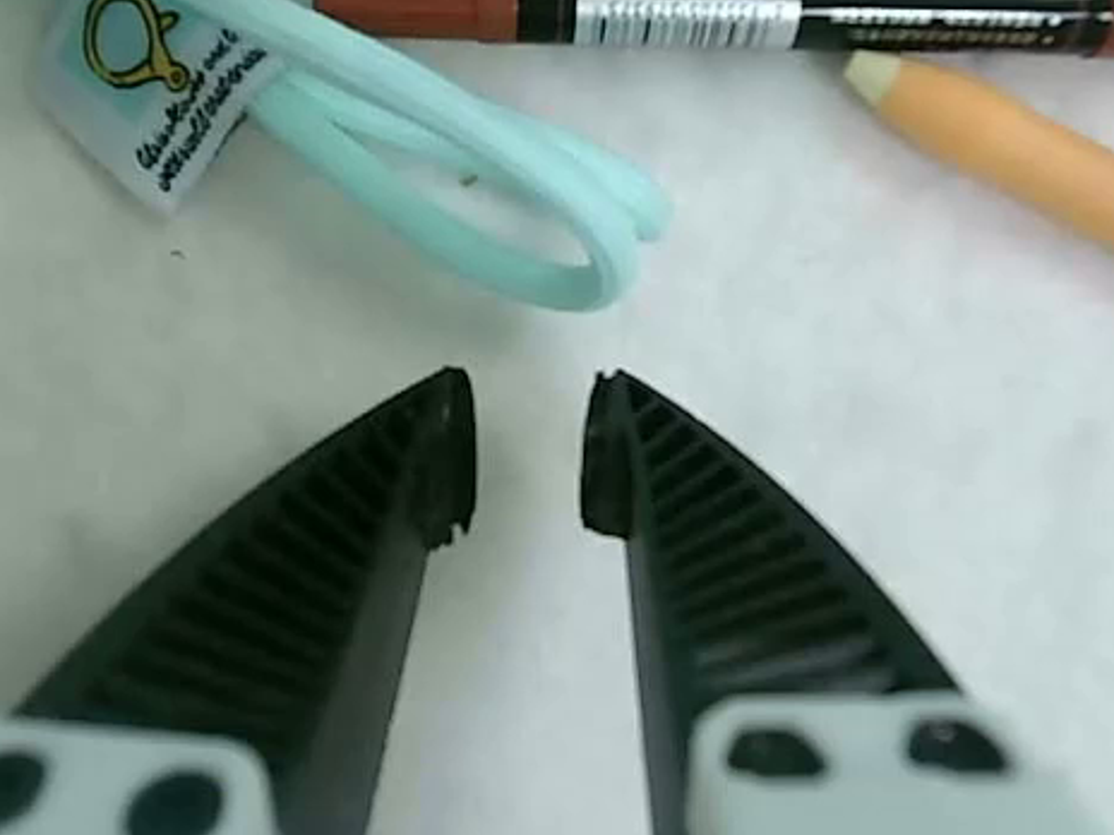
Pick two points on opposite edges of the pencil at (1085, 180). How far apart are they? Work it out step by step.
True size: about 1.3 cm
Edges: (1064, 222), (1103, 148)
Size in the image = sqrt((1103 - 1064)^2 + (222 - 148)^2) = 84 px
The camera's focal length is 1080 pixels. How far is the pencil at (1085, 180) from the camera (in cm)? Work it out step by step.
Distance from the camera = focal length * true size / size in the image = 1080 * 1.3 / 84 = 16.7 cm
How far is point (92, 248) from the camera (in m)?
0.179
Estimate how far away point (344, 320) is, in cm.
18.0
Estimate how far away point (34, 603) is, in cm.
17.2
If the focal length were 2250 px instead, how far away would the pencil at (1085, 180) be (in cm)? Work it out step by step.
Distance from the camera = focal length * true size / size in the image = 2250 * 1.3 / 84 = 34.8 cm
